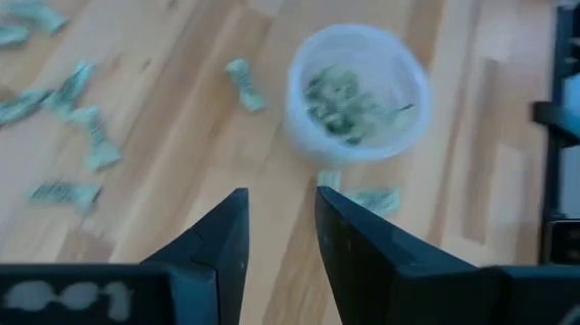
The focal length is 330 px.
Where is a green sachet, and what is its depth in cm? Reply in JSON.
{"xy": [25, 7], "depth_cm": 30.3}
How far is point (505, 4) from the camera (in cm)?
40.7
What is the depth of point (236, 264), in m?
0.073
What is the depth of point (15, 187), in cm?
26.5
